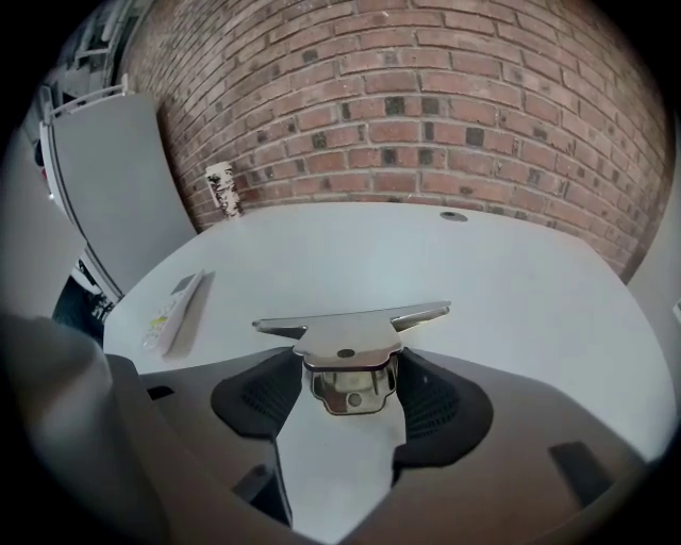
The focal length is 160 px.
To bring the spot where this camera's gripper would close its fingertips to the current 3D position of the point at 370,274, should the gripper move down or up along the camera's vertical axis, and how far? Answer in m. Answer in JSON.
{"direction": "up", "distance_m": 0.050}

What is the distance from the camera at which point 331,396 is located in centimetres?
7.4

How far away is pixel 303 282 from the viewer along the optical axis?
0.183m

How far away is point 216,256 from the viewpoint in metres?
0.271

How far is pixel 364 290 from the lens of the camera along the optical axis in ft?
0.544

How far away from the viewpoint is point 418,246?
0.720 ft

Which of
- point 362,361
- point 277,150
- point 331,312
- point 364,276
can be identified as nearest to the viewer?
point 362,361

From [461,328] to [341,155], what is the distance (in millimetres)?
424

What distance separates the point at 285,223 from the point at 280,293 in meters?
0.231

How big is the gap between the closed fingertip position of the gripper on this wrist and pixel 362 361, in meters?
0.034

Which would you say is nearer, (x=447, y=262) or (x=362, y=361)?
(x=362, y=361)

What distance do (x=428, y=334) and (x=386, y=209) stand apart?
299 mm

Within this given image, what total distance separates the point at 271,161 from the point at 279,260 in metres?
0.380

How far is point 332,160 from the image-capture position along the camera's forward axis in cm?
36.2

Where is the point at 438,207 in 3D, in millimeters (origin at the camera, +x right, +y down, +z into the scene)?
(212, -152, 339)

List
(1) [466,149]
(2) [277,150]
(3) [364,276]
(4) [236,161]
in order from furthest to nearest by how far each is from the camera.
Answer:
(4) [236,161]
(2) [277,150]
(1) [466,149]
(3) [364,276]

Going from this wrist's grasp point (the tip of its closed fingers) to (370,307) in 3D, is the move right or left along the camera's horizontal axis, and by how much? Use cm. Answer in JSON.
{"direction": "right", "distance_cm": 2.7}

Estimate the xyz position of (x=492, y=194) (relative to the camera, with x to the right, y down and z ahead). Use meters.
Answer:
(0.344, -0.185, 0.289)

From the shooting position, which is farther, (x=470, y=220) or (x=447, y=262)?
(x=470, y=220)

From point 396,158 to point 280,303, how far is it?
381mm

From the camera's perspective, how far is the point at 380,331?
9.7cm

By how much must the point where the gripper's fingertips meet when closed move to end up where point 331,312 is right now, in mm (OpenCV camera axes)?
(-10, -14, 41)

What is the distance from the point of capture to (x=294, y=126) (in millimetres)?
321

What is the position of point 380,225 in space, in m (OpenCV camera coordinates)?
(0.056, -0.084, 0.283)

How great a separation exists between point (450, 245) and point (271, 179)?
518 mm

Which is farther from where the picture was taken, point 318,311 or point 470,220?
point 470,220

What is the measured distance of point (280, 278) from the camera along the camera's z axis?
0.193 meters
